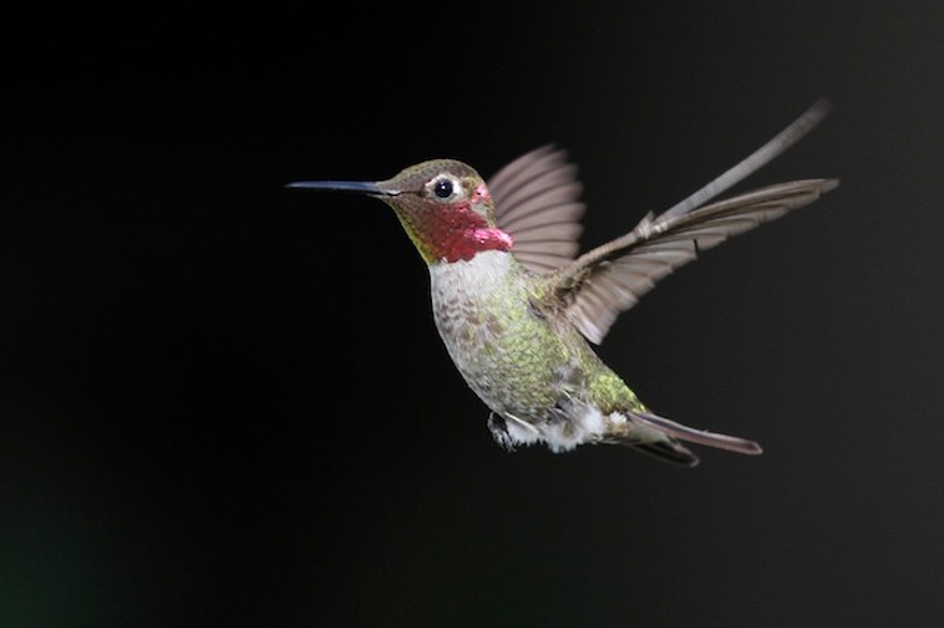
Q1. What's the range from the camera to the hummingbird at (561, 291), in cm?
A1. Maybe 31.1 centimeters.

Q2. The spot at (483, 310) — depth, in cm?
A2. It's about 29.3 centimeters away.

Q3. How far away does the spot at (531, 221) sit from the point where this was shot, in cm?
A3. I'd estimate 36.0 centimeters.

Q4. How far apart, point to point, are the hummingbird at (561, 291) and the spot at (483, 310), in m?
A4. About 0.023 meters apart.

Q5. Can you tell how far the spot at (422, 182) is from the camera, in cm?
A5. Roughly 28.0 centimeters from the viewpoint.

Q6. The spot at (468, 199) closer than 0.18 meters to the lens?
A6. No.

